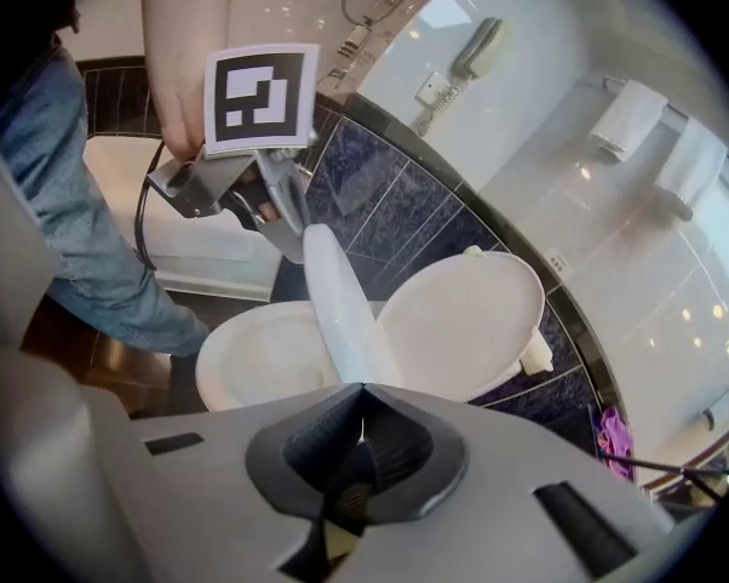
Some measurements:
Of point (x=280, y=200) and point (x=507, y=230), the one sitting further away is point (x=507, y=230).
Of point (x=388, y=266) and point (x=443, y=284), the one sitting further away is point (x=388, y=266).
Point (x=489, y=147) is at a depth of 45.6 cm.
Point (x=336, y=184) sits 49.2 cm from the camera.
From the lens, point (x=334, y=211) is about 56.6 cm away.
Point (x=443, y=284) lies at a distance from point (x=507, y=230) of about 33.4 cm.
The distance separating point (x=334, y=211) and point (x=489, y=147) is roughly 58.3 cm.
